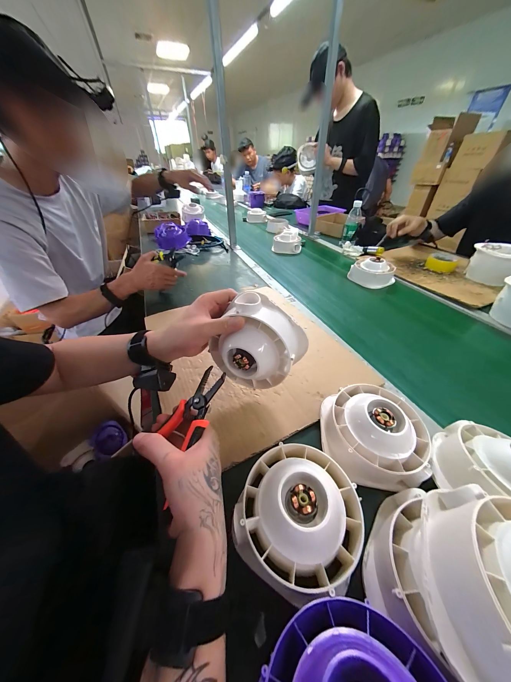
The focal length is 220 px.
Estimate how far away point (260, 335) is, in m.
0.284
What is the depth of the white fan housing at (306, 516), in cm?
24.8
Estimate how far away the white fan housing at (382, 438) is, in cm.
31.7
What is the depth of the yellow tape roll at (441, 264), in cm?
82.3
